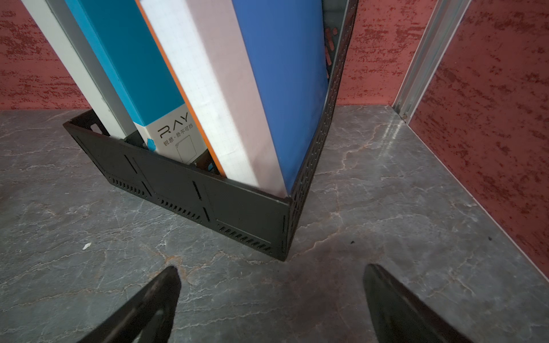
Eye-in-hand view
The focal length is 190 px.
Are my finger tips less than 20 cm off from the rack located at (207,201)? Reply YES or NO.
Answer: YES.
